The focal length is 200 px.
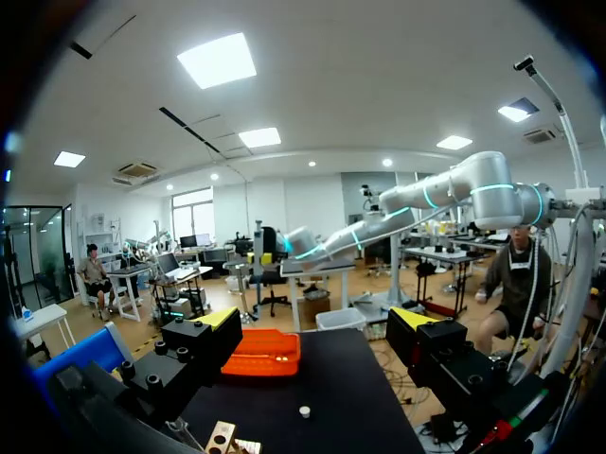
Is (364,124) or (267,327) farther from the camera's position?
(364,124)

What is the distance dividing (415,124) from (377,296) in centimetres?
275.8

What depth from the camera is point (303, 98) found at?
6.470ft

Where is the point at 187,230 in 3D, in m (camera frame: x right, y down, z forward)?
(-3.697, -0.196, 5.091)

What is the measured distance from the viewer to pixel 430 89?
1578 millimetres

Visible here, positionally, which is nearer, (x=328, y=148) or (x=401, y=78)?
(x=401, y=78)

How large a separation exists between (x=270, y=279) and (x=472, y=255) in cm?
242.6

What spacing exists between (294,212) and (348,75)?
3.977 meters

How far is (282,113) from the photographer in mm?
2291

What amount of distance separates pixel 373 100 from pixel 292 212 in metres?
3.668

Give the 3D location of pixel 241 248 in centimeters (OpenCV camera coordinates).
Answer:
(-94.1, 15.1, 256.0)

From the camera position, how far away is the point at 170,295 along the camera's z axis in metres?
2.308

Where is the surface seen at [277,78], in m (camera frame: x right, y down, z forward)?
(-0.348, -1.589, 1.522)

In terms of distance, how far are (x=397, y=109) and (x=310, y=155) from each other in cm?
207.4

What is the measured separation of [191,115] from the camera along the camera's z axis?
1798 mm

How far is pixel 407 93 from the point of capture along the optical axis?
1.763 m

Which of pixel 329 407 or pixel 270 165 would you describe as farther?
pixel 270 165

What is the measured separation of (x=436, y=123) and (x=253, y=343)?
361.7 centimetres

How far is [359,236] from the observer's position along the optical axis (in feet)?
2.382

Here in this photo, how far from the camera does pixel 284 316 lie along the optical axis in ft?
8.140

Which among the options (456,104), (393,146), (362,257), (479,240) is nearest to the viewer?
(456,104)

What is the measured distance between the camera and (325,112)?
7.684 ft

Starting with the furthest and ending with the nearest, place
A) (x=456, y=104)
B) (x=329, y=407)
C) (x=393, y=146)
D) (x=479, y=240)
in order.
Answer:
(x=393, y=146) → (x=479, y=240) → (x=456, y=104) → (x=329, y=407)
